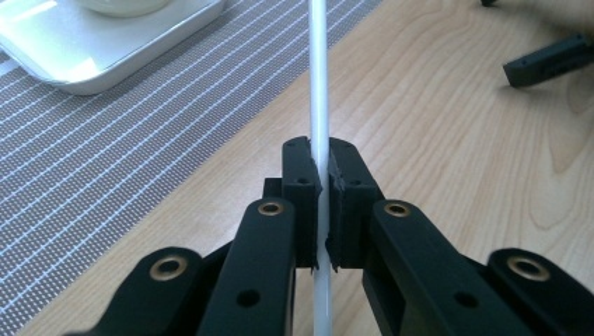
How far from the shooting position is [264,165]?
0.581 ft

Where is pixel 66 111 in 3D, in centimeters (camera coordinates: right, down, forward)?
(-14.5, -3.6, 18.9)

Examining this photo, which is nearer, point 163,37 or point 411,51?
point 163,37

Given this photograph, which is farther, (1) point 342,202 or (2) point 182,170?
(2) point 182,170

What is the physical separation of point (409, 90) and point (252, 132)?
11.2 centimetres

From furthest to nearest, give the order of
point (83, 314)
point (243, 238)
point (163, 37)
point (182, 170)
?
point (163, 37) > point (182, 170) > point (83, 314) > point (243, 238)

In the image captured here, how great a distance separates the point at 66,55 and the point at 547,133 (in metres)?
0.328

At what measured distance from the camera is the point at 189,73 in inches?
8.18

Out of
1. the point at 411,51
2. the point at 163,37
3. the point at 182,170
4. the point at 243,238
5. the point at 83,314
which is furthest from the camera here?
the point at 411,51

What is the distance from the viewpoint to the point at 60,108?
0.624 ft

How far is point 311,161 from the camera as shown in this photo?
3.77 inches

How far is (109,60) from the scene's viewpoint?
0.207 metres

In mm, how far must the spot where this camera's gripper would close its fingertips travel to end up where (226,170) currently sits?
81

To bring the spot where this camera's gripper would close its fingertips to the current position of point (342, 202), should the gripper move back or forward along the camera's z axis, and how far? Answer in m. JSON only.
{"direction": "back", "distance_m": 0.029}

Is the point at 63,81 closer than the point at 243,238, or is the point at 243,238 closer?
the point at 243,238

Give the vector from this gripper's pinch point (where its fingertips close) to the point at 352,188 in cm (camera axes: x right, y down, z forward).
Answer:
(0.5, 0.3, -3.0)

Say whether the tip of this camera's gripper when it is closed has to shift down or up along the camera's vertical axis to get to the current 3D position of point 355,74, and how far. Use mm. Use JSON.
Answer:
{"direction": "up", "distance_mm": 68}

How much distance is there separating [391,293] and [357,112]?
14.3 cm

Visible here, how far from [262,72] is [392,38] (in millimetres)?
107

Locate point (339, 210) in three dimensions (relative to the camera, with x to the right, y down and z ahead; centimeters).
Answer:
(1.2, 1.2, 8.4)

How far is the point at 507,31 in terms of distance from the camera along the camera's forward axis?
0.246 meters

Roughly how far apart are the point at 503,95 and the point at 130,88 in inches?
10.01

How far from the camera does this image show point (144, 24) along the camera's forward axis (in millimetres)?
226

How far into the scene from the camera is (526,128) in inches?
7.82

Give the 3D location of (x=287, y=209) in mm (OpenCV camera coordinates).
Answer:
(-2, 10, 76)

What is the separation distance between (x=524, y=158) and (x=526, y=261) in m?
0.159

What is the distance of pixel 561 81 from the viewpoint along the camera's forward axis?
0.720 feet
